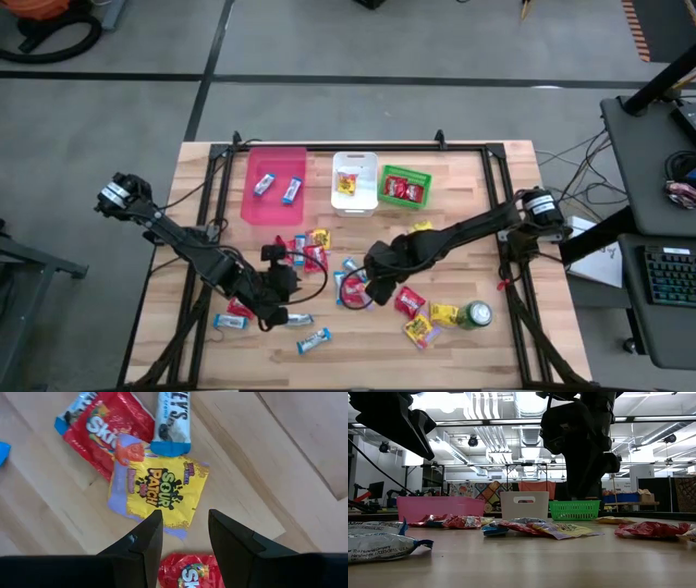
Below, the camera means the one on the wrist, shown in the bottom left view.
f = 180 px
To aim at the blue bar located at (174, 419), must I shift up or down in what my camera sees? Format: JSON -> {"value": "up"}
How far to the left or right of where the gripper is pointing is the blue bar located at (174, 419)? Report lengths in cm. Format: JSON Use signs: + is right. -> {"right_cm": -1.0}
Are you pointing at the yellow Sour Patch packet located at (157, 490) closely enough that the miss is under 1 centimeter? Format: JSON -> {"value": false}
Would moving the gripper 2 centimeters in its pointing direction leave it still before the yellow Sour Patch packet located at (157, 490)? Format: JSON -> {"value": true}
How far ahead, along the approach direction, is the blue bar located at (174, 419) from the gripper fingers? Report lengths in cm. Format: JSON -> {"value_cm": 4.7}
